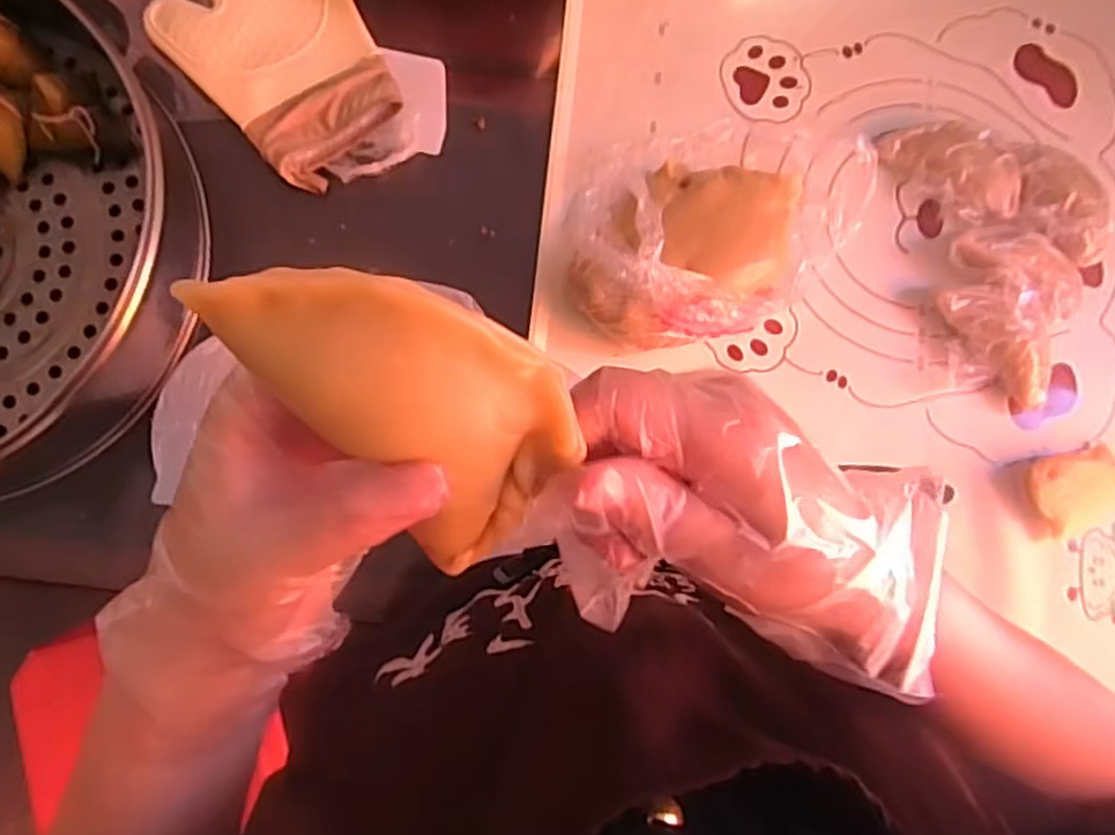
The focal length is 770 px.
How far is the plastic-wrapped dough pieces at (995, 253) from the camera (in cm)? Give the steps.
Edges: (937, 121), (1041, 409)
True size ≈ 28.4 cm
Apparent size = sqrt((1041 - 937)^2 + (409 - 121)^2) = 306 px
Depth = focal length * true size / apparent size = 770 * 28.4 / 306 = 71.5 cm
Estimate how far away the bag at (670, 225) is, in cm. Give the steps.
Edges: (563, 238), (797, 238)
True size ≈ 20.2 cm
Apparent size = 797 - 563 = 234 px
Depth = focal length * true size / apparent size = 770 * 20.2 / 234 = 66.5 cm
